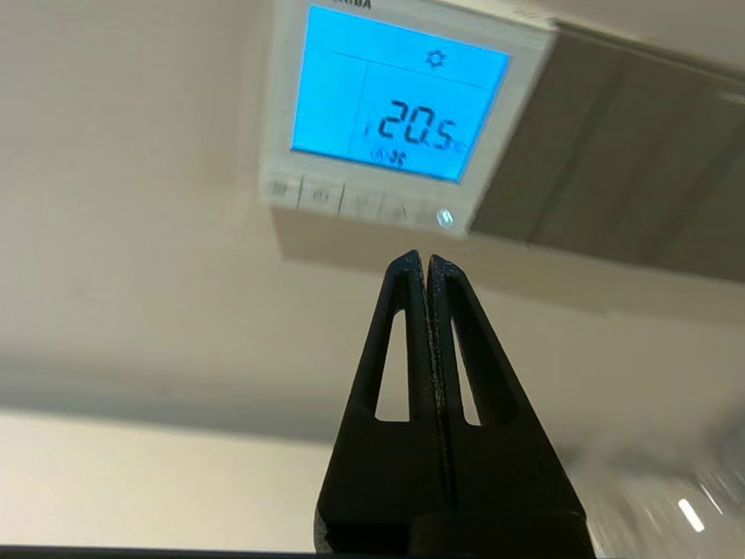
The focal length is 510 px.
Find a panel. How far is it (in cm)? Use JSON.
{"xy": [389, 109], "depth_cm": 17.1}
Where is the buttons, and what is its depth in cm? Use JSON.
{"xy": [351, 198], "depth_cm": 19.5}
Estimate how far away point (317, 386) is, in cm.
31.1
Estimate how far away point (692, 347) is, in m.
0.286
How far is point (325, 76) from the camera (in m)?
0.163
